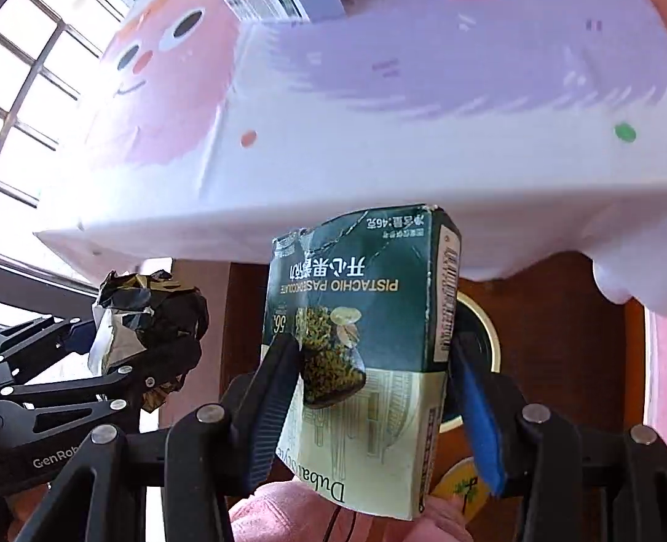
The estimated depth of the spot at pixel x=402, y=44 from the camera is 219 mm.
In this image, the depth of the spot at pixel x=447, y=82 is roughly 200 mm.
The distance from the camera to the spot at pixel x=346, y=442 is 107 mm.
